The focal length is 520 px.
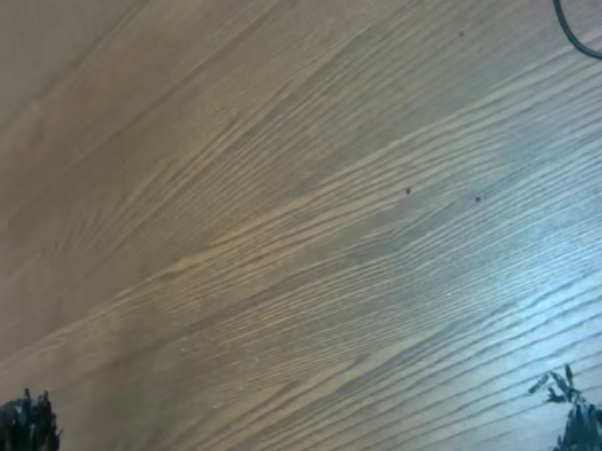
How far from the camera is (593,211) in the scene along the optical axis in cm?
36.1

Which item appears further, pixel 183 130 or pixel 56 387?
pixel 56 387

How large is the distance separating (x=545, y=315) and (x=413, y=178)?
5.92 inches

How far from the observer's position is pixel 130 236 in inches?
24.79

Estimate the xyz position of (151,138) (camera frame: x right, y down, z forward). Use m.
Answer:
(-0.181, -0.105, 0.641)

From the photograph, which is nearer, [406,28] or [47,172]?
[406,28]

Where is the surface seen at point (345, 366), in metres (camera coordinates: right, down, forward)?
(0.039, 0.121, 0.443)

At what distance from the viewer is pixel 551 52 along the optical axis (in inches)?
15.60

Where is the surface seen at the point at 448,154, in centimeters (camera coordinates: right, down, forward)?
(12.2, -5.8, 42.7)

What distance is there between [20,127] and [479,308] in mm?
755

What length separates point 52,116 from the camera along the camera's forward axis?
0.781m

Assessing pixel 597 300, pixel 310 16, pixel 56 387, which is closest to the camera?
pixel 597 300

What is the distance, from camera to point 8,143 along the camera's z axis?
838mm

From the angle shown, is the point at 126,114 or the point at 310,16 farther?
the point at 126,114

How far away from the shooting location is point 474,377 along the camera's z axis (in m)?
0.383

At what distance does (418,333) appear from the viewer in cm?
41.3

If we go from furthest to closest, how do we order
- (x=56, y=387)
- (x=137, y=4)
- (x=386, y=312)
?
(x=137, y=4) > (x=56, y=387) > (x=386, y=312)

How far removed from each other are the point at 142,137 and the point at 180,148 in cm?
7.5

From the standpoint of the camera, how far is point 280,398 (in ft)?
1.550

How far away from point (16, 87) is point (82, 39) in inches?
5.55

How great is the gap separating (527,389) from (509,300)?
6.3cm

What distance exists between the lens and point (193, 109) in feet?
1.998

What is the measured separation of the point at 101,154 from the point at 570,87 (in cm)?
55.5
